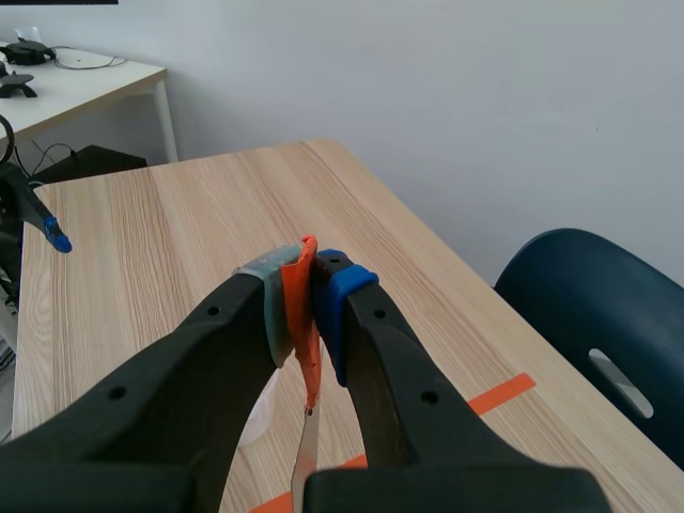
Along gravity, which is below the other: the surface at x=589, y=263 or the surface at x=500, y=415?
It's the surface at x=500, y=415.
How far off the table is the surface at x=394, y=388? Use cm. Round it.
It's 37 centimetres up.
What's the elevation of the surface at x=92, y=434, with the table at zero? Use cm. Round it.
Its height is 37 centimetres.
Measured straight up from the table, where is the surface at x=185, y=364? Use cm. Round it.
It's 37 centimetres up.
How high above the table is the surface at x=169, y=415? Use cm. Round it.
It's 37 centimetres up.
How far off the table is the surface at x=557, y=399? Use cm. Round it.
It's 0 centimetres up.
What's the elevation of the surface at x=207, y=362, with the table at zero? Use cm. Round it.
It's 36 centimetres up.
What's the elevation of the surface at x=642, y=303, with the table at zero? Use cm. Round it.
Its height is 5 centimetres.
